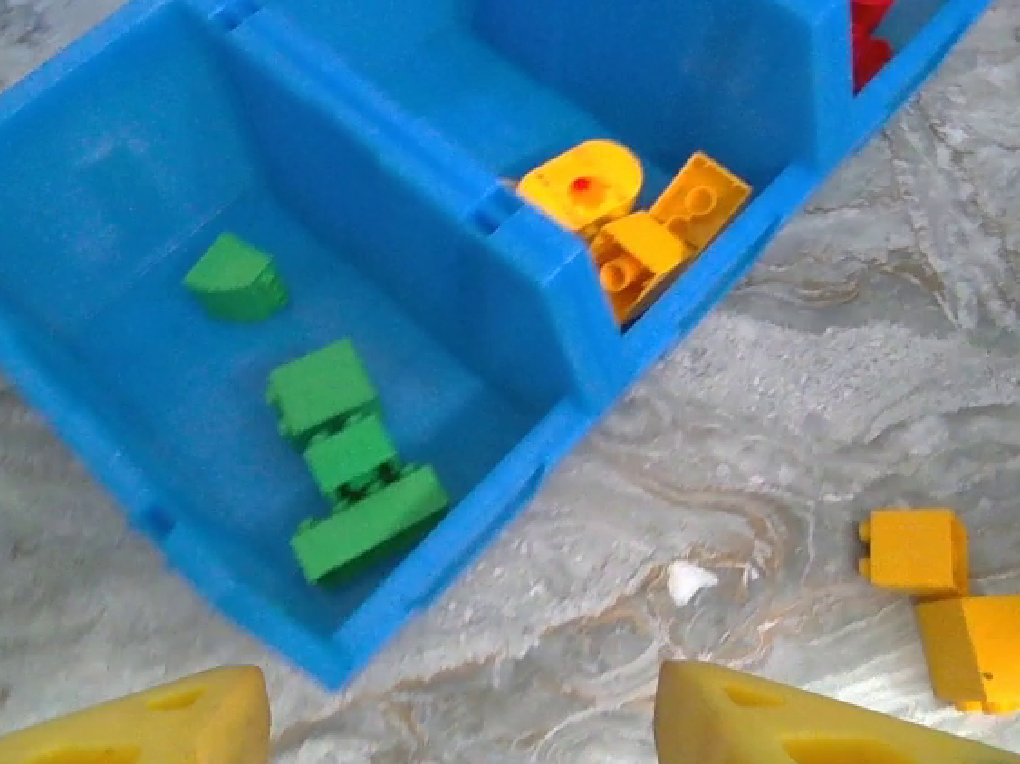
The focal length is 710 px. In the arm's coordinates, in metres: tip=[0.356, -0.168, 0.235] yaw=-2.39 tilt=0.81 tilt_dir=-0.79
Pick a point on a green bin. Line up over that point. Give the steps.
Green bin: at (78, 272)
Going straight down, the gripper lands at: (476, 707)
Error right in the image ≈ -0.178 m
Error up in the image ≈ 0.186 m
Image right, in the arm's axes = (cos(yaw), sin(yaw)) = (cos(-2.39), sin(-2.39)) = (-0.731, -0.683)
Image up, in the arm's axes = (-sin(yaw), cos(yaw)) = (0.683, -0.731)
Move = error right × image right + error up × image up = -0.178 × (-0.731, -0.683) + 0.186 × (0.683, -0.731) = (0.257, -0.014) m
Goal = tip + move = (0.356, -0.168) + (0.257, -0.014) = (0.613, -0.182) m
Distance to move = √(0.257² + (-0.014)²) = 0.257 m
Lined up before the move (within 0.02 m)? 0.257 ≥ 0.02, so no
